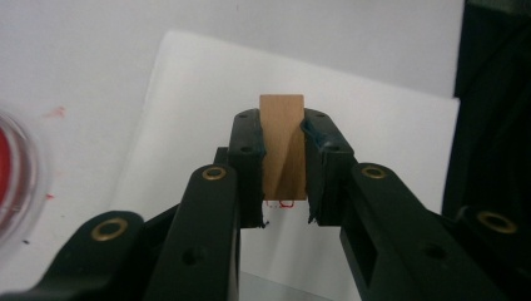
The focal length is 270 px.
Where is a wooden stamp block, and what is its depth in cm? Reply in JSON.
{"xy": [282, 144], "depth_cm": 10.2}
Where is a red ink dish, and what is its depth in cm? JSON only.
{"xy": [15, 182], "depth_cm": 12.2}
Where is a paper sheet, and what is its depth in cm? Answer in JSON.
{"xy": [188, 126], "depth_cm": 13.6}
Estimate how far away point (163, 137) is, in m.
0.135
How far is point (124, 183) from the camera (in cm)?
13.1
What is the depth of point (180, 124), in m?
0.136
